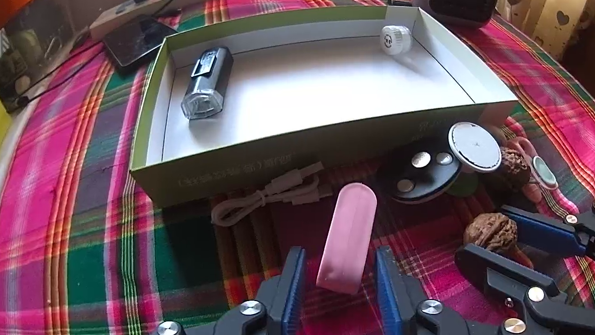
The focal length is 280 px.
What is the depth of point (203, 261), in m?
0.122
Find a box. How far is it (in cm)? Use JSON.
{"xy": [315, 89], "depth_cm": 19.3}
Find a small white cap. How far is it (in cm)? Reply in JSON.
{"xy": [396, 38], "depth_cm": 20.8}
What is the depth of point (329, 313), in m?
0.115
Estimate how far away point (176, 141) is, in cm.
15.7
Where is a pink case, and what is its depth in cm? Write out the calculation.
Location: (350, 228)
Endpoints: (336, 291), (361, 183)
Size in the image = √((361 - 336)² + (291 - 183)²) = 111 px
Actual size ≈ 4.8 cm
Distance = focal length · actual size / size in the image = 280 · 4.8 / 111 = 12.1 cm
